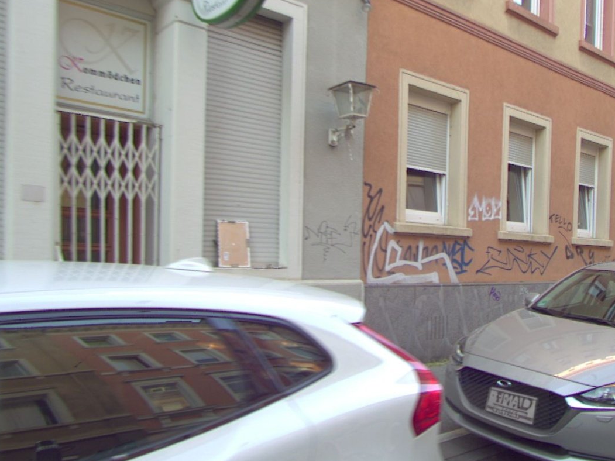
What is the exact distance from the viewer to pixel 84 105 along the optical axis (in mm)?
5413

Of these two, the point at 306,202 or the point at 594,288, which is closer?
the point at 594,288

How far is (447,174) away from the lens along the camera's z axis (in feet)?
26.7

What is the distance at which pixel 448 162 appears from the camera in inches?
320

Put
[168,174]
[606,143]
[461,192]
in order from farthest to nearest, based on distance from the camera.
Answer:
[606,143] > [461,192] > [168,174]

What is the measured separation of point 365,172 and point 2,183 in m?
3.77

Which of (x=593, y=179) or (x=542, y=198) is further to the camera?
(x=593, y=179)

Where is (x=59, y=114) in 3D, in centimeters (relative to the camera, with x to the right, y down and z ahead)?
(-210, -94, 511)

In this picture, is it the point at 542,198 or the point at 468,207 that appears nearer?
the point at 468,207

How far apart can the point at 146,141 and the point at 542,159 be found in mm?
6518

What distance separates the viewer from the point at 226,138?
599cm

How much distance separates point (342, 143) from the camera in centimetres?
665

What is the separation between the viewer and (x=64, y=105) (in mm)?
5295

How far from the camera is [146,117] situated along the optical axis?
5.75 m

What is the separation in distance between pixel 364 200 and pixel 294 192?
1.00 meters

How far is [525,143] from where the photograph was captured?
934 centimetres

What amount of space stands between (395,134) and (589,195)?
18.9ft

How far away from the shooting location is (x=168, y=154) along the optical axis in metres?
5.55

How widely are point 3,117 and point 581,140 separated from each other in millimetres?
8985

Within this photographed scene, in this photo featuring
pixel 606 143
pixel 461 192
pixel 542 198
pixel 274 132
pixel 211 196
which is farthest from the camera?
pixel 606 143

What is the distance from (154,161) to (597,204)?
8737 mm

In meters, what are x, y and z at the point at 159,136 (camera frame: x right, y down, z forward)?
(-1.41, -0.87, 5.69)

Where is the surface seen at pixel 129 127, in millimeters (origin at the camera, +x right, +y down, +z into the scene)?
(-1845, -1024, 6227)
